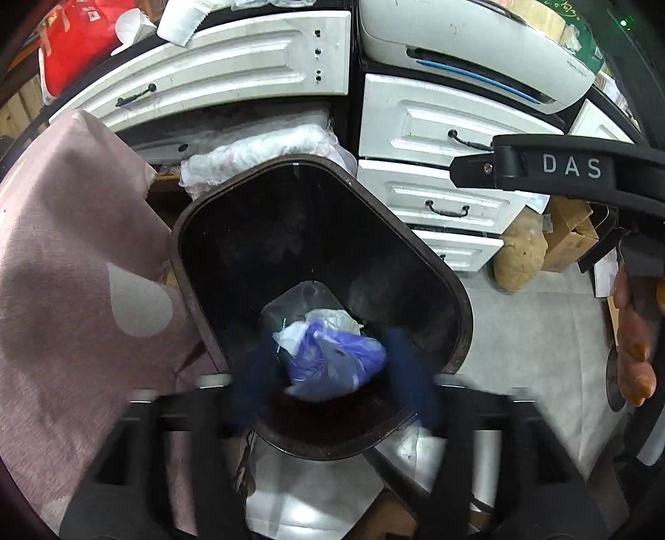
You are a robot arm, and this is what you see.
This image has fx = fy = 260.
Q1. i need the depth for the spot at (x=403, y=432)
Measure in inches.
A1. 22.7 inches

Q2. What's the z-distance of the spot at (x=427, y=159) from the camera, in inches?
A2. 17.2 inches

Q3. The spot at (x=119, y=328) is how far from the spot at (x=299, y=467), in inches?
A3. 25.7 inches

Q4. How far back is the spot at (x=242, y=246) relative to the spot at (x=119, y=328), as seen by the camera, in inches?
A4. 9.2 inches

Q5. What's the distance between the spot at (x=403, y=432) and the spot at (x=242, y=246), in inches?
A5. 24.4 inches

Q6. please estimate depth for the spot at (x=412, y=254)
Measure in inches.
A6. 9.0 inches

